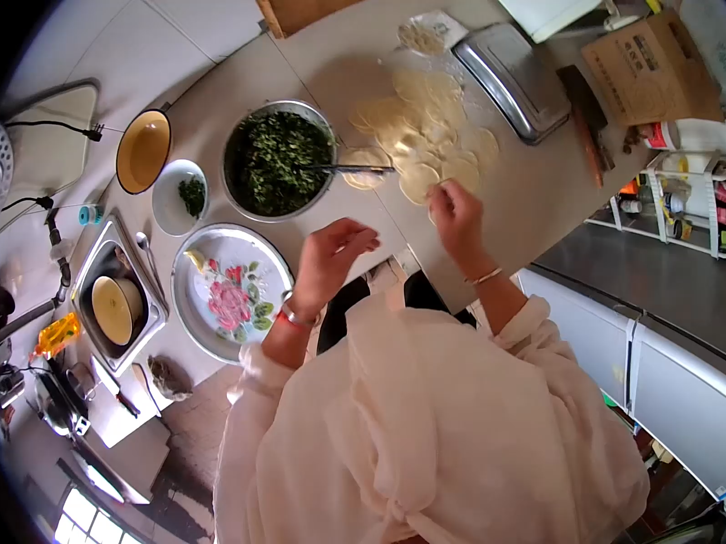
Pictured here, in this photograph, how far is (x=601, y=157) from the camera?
0.468 m

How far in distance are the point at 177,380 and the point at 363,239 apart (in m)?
0.668

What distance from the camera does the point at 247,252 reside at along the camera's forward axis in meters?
0.545

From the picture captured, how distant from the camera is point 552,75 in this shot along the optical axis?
1.375 feet

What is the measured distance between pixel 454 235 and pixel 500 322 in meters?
0.150

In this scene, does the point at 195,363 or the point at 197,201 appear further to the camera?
the point at 195,363

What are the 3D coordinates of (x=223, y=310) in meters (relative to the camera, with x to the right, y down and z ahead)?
(-0.315, 0.085, 0.566)

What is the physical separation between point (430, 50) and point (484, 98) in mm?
157

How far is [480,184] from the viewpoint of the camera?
20.34 inches

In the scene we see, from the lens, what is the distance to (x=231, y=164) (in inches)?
18.08

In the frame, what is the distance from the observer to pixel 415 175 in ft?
1.667

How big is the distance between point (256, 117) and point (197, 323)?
476 millimetres

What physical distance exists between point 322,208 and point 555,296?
86.6 cm

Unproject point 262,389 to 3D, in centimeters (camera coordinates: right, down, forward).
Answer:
(-13.8, 15.5, 33.2)

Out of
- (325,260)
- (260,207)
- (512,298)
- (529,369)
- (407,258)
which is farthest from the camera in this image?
(407,258)

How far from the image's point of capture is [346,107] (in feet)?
1.549

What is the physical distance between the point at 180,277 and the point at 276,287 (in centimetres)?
24.3

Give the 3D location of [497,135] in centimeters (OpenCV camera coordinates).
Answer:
(27.5, -29.3, 48.8)

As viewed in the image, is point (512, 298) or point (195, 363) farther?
point (195, 363)

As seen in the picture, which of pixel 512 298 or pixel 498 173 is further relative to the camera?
pixel 498 173

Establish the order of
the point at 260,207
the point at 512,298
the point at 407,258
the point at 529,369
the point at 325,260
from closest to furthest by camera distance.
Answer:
1. the point at 529,369
2. the point at 325,260
3. the point at 512,298
4. the point at 260,207
5. the point at 407,258

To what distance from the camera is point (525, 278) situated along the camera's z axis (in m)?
1.082

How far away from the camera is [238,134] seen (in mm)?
451
